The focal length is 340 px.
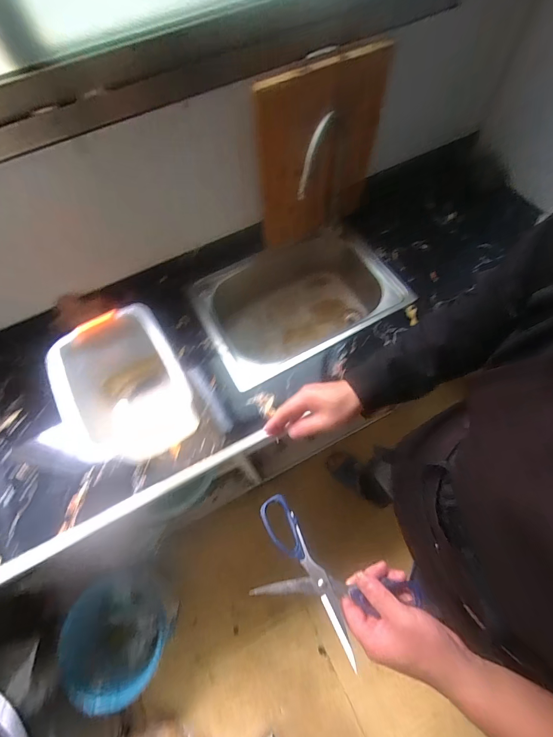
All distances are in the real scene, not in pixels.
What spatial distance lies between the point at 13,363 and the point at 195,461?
477 millimetres

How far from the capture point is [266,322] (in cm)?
91.7

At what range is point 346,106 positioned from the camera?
55.3 centimetres

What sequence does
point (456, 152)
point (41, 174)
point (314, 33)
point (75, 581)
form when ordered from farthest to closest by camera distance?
point (75, 581)
point (456, 152)
point (41, 174)
point (314, 33)

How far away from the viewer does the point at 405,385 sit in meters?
0.465

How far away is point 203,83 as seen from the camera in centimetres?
49.9

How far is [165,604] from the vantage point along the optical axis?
3.553 ft

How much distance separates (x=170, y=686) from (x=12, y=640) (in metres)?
0.460

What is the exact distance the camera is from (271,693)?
1.046 meters

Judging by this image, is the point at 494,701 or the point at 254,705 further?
the point at 254,705

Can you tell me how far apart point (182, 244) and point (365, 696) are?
1.340 m

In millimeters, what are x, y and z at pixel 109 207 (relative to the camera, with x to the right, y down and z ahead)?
(-316, -303, 650)

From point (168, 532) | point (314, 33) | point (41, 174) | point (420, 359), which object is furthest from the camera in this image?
point (168, 532)

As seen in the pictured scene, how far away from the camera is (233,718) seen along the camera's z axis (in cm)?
101.2

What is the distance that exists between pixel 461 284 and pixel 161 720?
138.8 centimetres

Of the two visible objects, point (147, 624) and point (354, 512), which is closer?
point (147, 624)

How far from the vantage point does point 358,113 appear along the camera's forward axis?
1.913 ft

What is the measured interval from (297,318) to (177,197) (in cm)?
41.0

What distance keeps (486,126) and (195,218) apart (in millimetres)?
666

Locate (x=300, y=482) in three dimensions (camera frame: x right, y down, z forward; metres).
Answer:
(0.089, 0.424, 1.279)

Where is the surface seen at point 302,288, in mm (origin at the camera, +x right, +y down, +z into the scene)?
(74, -224, 962)

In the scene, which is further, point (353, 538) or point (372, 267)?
point (353, 538)

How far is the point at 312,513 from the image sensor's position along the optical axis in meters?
1.236
